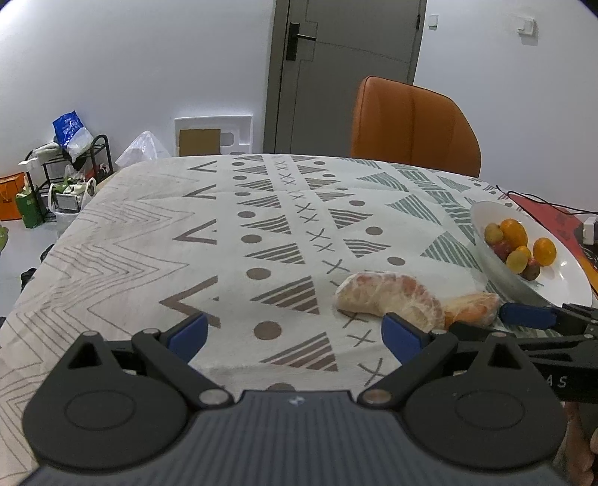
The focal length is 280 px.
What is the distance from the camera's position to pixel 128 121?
51.26 inches

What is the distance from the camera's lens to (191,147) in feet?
4.710

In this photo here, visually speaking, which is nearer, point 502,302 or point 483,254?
point 502,302

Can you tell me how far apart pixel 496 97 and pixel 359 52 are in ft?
2.685

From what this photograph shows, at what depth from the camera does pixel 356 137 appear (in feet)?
1.943

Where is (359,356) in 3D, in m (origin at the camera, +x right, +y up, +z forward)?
(0.042, -0.070, 0.171)

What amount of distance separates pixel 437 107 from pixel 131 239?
839mm

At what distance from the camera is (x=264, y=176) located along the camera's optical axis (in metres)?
0.360

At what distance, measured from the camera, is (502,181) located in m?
0.894

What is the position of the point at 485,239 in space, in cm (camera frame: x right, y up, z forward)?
(23.3, 1.3, 28.5)

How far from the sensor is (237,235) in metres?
0.250

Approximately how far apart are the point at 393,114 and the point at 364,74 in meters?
0.992

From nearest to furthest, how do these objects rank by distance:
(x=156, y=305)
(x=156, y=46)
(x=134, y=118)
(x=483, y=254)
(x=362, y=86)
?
(x=156, y=305) → (x=483, y=254) → (x=362, y=86) → (x=156, y=46) → (x=134, y=118)

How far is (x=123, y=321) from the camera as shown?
16.2cm

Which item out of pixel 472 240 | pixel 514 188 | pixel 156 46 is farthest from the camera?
pixel 156 46

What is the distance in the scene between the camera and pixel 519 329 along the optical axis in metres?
0.187

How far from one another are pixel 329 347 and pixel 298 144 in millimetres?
1575

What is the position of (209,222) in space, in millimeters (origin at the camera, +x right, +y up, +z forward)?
(-85, 27, 263)

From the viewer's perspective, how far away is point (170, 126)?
4.546 ft

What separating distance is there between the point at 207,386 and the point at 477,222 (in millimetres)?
328

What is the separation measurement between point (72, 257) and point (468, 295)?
0.372 meters

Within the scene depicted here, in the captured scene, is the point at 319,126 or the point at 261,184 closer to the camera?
the point at 261,184
